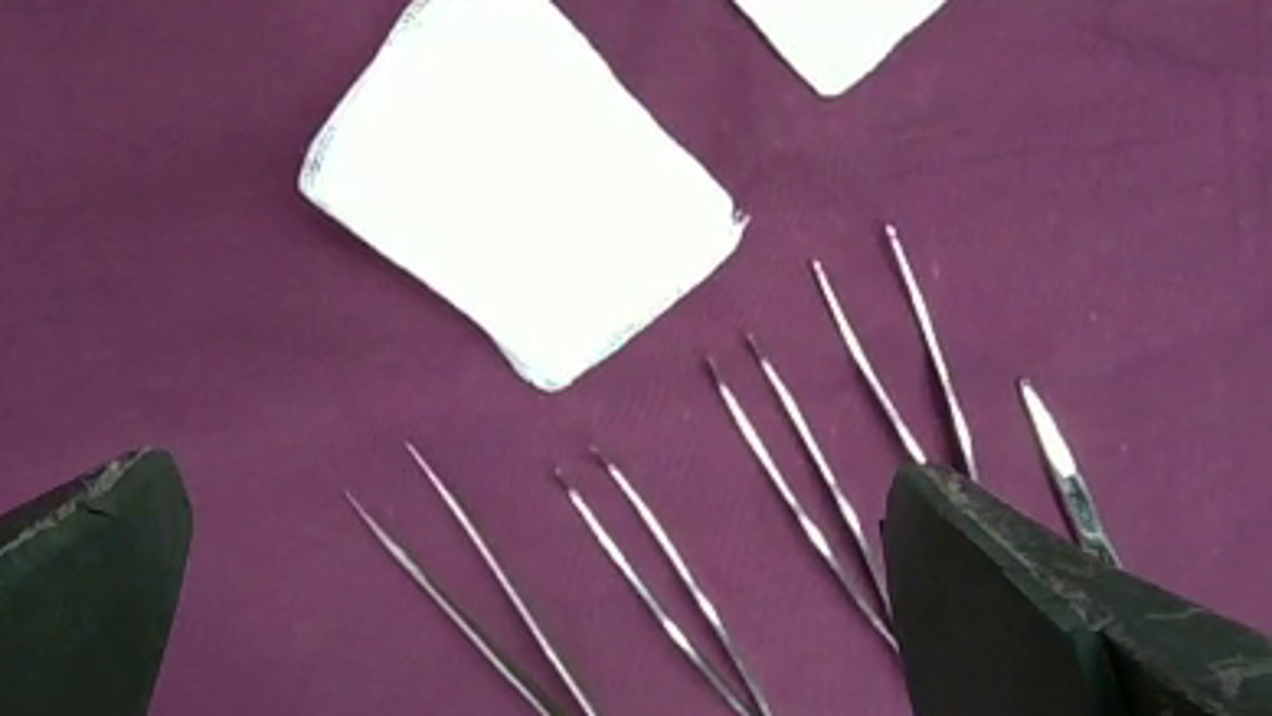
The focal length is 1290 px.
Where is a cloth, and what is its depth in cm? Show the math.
Location: (492, 161)
Opposite edges: (379, 49), (650, 319)
Span in pixels = √((650 − 379)² + (319 − 49)²) = 383 px
True span ≈ 7.1 cm
Distance = focal length × true span ÷ span in pixels = 1290 × 7.1 ÷ 383 = 23.9 cm
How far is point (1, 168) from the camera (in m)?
0.232
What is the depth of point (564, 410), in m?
0.258
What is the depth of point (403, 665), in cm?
26.5
